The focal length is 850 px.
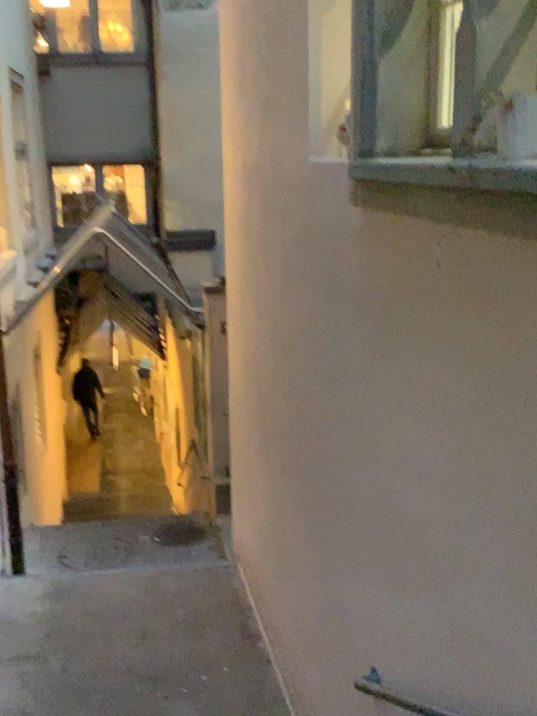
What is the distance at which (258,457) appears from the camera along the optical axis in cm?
496

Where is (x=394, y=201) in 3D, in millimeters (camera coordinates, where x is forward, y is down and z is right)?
(2518, -461, 370)

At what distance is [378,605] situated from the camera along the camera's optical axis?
9.49 feet

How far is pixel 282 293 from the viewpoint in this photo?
4.11 meters

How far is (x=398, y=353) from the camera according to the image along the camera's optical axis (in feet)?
8.28

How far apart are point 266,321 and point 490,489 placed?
8.68 ft

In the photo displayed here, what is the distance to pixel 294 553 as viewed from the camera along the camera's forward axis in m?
4.21

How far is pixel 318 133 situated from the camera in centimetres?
340

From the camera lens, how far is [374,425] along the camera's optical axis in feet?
9.25

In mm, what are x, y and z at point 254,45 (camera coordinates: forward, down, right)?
(4639, -1707, -77)

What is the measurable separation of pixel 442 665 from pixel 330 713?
56.0 inches

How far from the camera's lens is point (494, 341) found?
1882 mm

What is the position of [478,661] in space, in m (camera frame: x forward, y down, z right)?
(2.08, 0.73, 0.51)

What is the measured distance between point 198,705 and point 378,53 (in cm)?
336

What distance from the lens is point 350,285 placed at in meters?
2.99
